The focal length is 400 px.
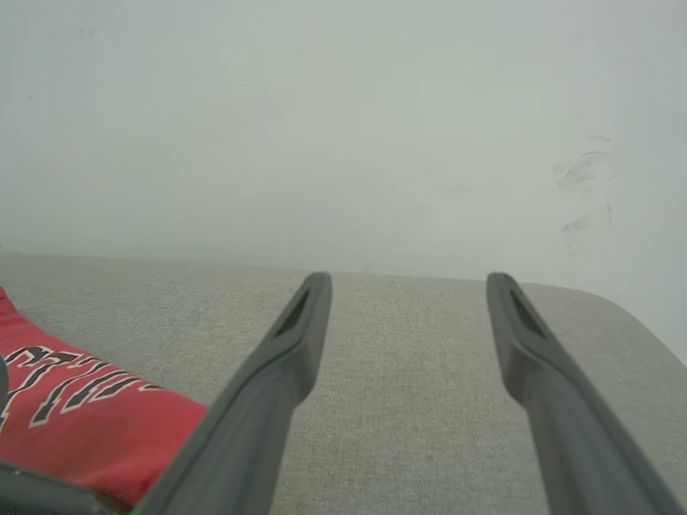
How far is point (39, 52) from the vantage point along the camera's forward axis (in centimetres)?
59.8

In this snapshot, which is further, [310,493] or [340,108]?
[340,108]

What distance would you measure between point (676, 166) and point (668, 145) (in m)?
0.040

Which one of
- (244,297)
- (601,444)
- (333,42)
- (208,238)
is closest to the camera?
(601,444)

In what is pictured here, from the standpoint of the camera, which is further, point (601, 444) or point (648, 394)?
point (648, 394)

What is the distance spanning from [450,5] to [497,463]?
0.550m

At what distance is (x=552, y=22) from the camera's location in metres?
0.503

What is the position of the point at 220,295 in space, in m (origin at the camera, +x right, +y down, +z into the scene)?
(-0.121, 0.038, 0.415)

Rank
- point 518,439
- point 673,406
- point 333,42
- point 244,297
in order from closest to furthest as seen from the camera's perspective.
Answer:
point 518,439 < point 673,406 < point 244,297 < point 333,42

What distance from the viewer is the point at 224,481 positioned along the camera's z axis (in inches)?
2.50

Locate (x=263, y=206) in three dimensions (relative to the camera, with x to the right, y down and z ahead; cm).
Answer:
(-12.3, -8.2, 65.2)

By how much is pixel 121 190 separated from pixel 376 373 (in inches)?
21.69

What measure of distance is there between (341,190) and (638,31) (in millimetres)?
487

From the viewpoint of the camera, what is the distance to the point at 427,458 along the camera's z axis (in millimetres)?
240

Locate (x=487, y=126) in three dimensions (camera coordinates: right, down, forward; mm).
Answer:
(215, -198, 566)

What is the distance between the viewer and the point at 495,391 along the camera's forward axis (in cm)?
29.1

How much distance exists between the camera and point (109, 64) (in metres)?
0.594

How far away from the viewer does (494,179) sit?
23.47 inches

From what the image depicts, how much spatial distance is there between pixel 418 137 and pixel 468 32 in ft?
0.511

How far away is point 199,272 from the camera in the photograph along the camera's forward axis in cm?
47.2

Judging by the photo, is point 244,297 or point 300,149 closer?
point 244,297

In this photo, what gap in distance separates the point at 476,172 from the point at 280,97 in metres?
0.311

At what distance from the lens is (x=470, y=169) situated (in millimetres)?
594
